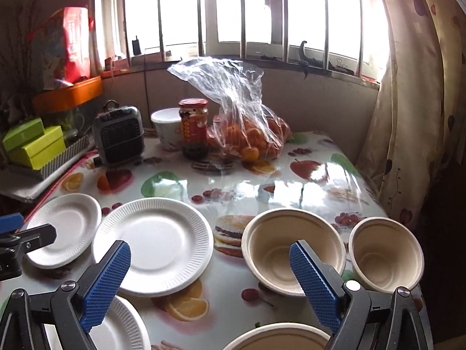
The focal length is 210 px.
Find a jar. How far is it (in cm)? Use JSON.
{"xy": [193, 109], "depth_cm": 41.5}
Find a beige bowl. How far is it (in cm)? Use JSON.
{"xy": [269, 235], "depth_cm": 25.9}
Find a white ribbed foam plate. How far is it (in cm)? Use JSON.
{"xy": [169, 236], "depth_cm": 29.9}
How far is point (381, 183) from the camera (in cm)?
40.6
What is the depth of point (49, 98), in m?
0.52
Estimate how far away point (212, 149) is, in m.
0.50
